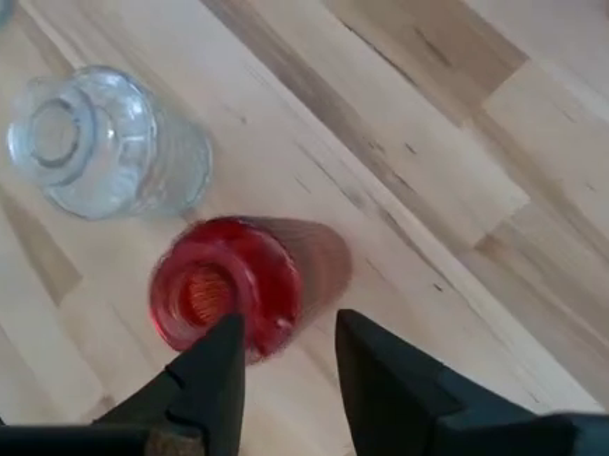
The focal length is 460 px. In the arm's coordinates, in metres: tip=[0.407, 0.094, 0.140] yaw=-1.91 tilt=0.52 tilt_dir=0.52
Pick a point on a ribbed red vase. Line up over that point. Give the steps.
Ribbed red vase: pixel (262, 267)
Where the gripper would land: (377, 280)
Error right in the picture: about -0.018 m
Error up in the picture: about 0.013 m
Picture right, in the arm's axes = (cos(yaw), sin(yaw)) = (cos(-1.91), sin(-1.91)) = (-0.333, -0.943)
Picture up, in the arm's axes = (-sin(yaw), cos(yaw)) = (0.943, -0.333)
Move = error right * picture right + error up * picture up = -0.018 * (-0.333, -0.943) + 0.013 * (0.943, -0.333) = (0.018, 0.013) m
New position = tip + move = (0.407, 0.094) + (0.018, 0.013) = (0.425, 0.107) m
Distance to move = sqrt(0.018^2 + 0.013^2) = 0.022 m
Lined up before moving (within 0.02 m)? 0.022 >= 0.02, so no
